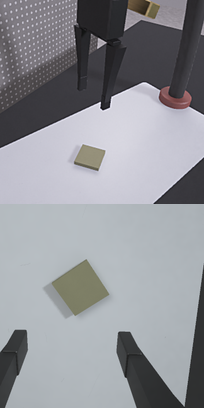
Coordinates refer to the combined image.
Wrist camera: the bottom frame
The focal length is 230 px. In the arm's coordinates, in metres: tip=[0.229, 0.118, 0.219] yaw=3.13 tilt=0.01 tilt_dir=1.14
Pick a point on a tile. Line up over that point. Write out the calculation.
Tile: pixel (80, 288)
Where the gripper would land: (73, 287)
Offset right in the picture ~ 0.008 m
Offset up in the picture ~ -0.001 m
Picture right, in the arm's axes = (cos(yaw), sin(yaw)) = (cos(3.13), sin(3.13)) = (-1.000, 0.012)
Picture up, in the arm's axes = (-sin(yaw), cos(yaw)) = (-0.012, -1.000)
Move = offset right * picture right + offset up * picture up = 0.008 * (-1.000, 0.012) + (-0.001) * (-0.012, -1.000) = (-0.008, 0.001) m
Goal = tip + move = (0.229, 0.118) + (-0.008, 0.001) = (0.221, 0.119) m
Length of the move = sqrt((-0.008)**2 + 0.001**2) = 0.008 m
Lined up to begin with (within 0.02 m)? 0.008 < 0.02, so yes
